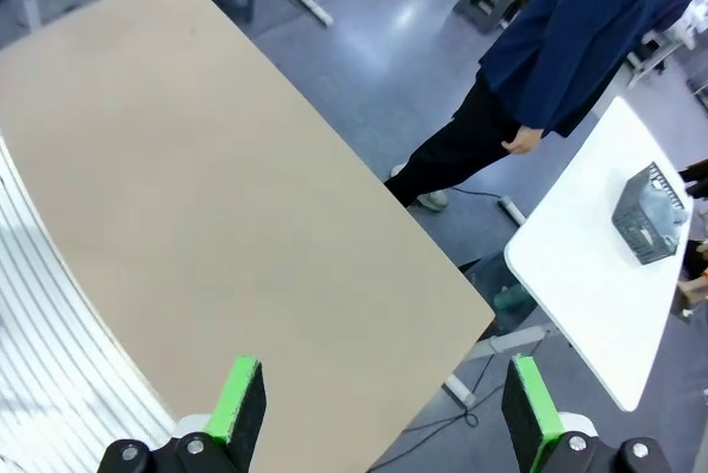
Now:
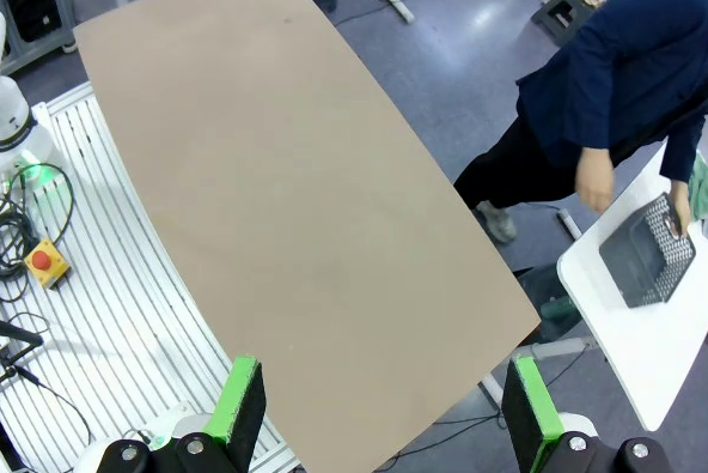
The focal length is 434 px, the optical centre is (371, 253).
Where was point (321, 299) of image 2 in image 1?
[253, 324]
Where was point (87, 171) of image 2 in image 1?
[3, 215]
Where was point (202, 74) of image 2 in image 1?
[108, 97]
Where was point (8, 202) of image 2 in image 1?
out of view
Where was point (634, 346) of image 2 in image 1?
[597, 327]
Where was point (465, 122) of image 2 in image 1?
[395, 120]
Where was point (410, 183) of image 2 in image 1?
[337, 187]
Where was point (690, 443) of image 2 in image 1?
[667, 411]
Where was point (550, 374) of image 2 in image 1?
hidden
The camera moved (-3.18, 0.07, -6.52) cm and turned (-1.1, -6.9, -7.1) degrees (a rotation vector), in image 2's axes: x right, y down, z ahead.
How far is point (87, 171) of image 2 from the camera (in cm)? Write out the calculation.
In image 1: (3, 215)
Lens distortion: too large to triangulate
Depth: about 84.2 cm
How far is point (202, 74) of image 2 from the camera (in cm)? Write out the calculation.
In image 1: (108, 97)
Lens distortion: too large to triangulate
Depth: about 84.8 cm
